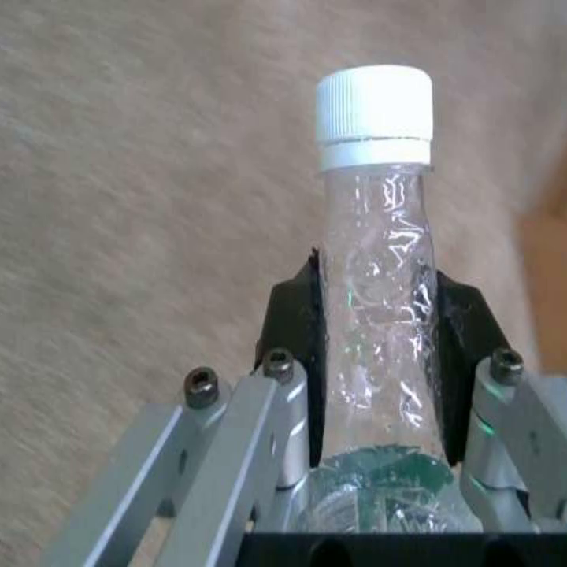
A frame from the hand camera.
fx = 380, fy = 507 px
the bottle located at [372, 109] depth from viewpoint	9.9 cm
the bottle located at [372, 109] grasp width	3.2 cm
